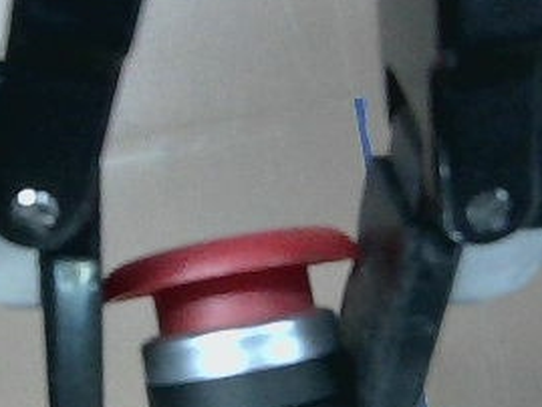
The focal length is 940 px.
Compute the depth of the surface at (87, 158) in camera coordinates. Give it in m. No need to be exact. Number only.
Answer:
0.10
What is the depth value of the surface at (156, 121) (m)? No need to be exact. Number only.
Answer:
0.43
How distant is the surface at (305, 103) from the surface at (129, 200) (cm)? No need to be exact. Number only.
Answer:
9
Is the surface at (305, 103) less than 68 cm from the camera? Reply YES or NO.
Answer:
YES
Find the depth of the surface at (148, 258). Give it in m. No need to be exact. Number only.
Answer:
0.14
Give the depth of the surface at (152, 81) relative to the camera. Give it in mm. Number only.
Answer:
426
